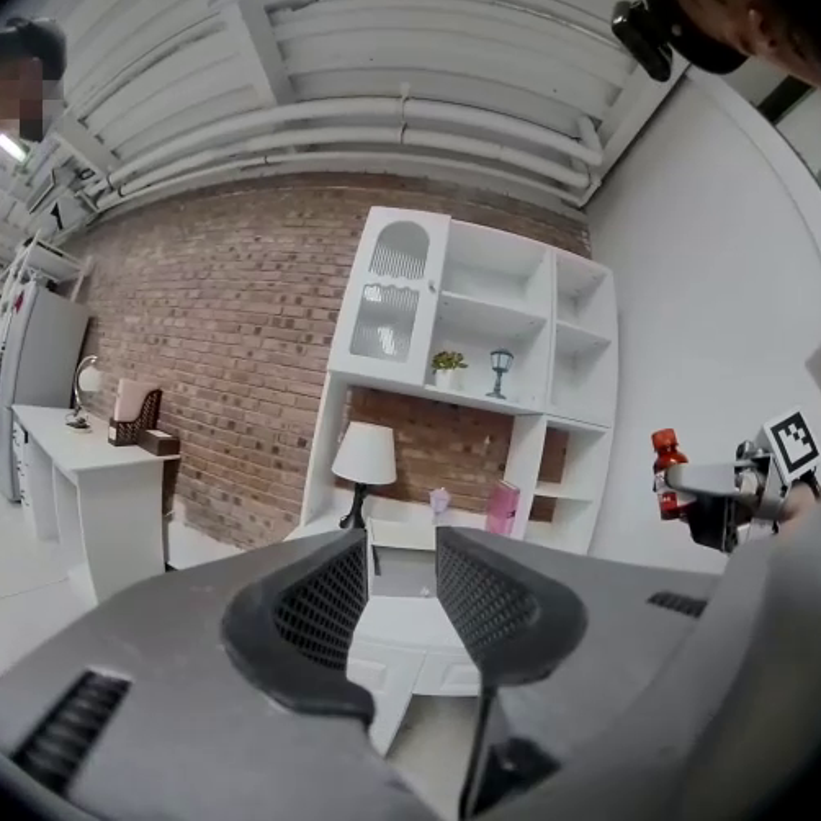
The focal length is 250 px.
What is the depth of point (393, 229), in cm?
78.2
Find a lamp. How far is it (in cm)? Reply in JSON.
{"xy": [363, 462], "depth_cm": 72.5}
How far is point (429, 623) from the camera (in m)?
0.402
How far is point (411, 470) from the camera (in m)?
1.021
